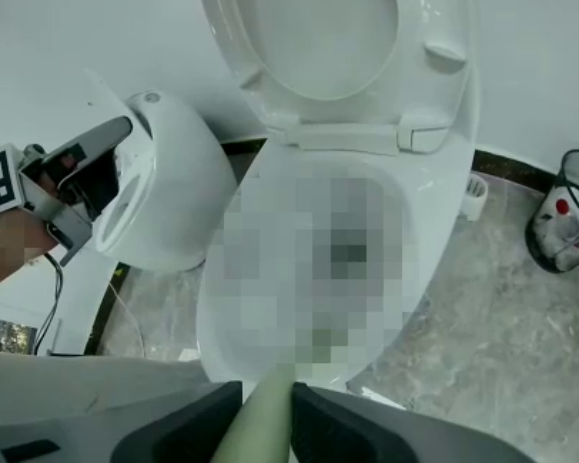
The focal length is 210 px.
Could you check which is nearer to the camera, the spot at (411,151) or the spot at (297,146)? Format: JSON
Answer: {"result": "spot at (411,151)"}
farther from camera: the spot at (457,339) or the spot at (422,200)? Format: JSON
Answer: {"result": "spot at (457,339)"}
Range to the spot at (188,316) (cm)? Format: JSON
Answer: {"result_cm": 84.0}
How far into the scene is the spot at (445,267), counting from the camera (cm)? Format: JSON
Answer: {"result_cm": 54.8}
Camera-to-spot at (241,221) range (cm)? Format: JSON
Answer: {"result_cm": 40.1}
